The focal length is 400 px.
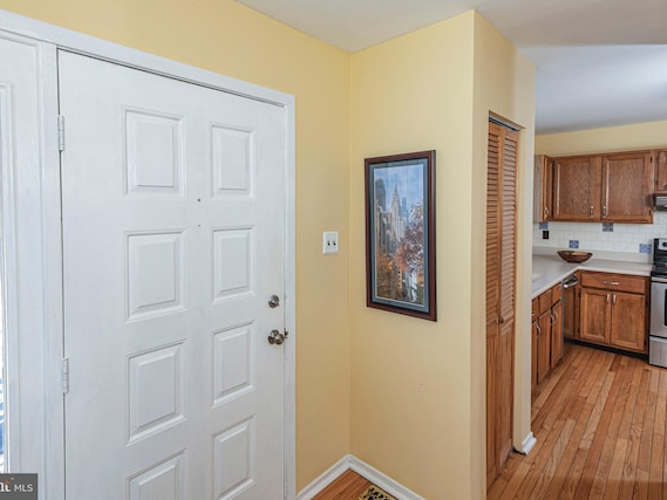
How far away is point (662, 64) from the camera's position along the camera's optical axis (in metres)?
2.37

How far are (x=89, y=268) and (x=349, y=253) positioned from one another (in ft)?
4.34

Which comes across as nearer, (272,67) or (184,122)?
(184,122)

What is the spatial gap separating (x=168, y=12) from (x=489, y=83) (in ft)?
4.53

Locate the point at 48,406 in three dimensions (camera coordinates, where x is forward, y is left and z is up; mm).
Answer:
(1213, 869, -480)

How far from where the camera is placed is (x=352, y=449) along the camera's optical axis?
2.32 meters

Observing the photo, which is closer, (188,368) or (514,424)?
(188,368)

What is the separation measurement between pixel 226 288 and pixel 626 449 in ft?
8.59

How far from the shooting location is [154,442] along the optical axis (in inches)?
58.0

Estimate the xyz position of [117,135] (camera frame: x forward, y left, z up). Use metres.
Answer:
(1.32, 0.72, 0.38)

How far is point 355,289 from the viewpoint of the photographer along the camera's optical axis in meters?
2.27

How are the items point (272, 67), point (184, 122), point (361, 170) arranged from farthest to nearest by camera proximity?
point (361, 170)
point (272, 67)
point (184, 122)

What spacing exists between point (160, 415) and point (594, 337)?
419cm

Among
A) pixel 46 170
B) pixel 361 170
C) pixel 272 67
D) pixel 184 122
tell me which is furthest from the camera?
pixel 361 170

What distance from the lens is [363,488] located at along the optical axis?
2153 millimetres

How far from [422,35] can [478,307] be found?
1291 mm

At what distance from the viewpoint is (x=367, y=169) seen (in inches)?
82.9

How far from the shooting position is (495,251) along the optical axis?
2.08 metres

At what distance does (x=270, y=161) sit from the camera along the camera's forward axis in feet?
5.87

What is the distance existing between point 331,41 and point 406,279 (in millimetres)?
1254

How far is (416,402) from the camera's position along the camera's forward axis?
6.60 ft

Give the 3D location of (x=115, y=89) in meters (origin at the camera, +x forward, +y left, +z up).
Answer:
(1.31, 0.72, 0.53)

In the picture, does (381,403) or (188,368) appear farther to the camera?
(381,403)
